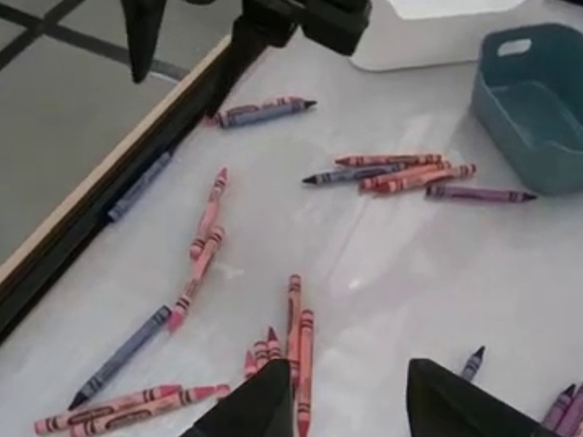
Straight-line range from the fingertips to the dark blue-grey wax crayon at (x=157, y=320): 0.279 m.
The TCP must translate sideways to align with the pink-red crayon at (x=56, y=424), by 0.163 m left.
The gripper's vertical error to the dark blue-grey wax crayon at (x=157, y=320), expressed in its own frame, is 0.087 m down.
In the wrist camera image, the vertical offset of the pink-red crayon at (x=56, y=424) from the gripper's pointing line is 0.132 m down.
